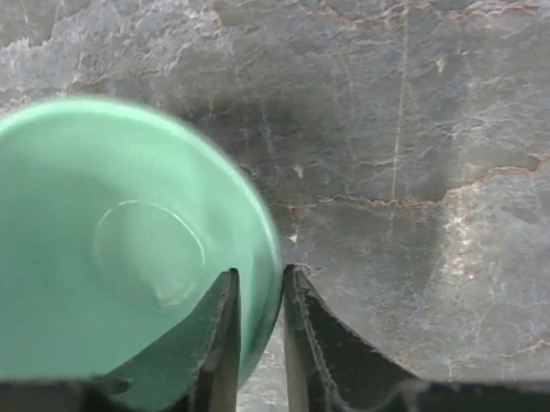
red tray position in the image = not found
